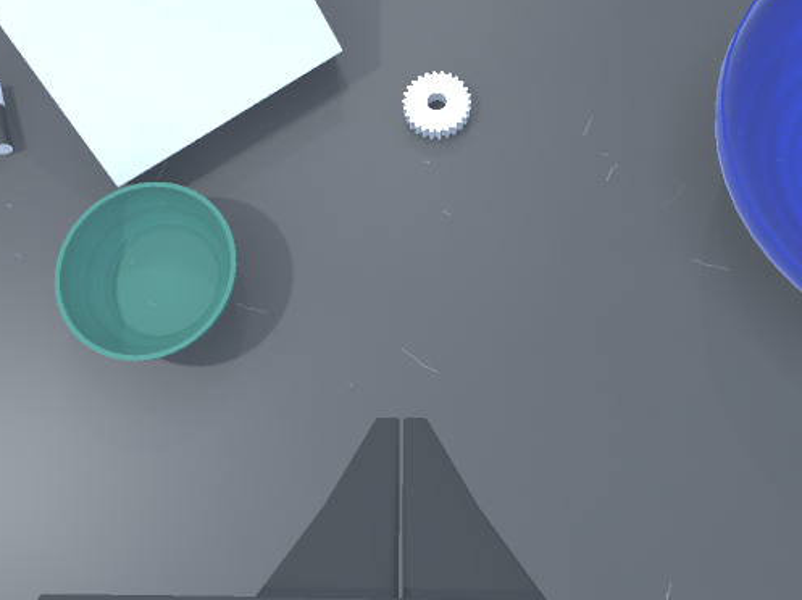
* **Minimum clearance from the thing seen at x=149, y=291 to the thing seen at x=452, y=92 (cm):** 11.1 cm
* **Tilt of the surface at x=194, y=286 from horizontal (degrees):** 0°
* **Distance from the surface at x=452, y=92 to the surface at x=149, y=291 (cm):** 19.2 cm
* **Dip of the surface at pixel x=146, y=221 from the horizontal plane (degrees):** 49°
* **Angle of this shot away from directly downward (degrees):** 15°
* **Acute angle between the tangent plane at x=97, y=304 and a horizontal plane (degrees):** 50°
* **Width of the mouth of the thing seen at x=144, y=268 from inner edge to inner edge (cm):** 8.6 cm
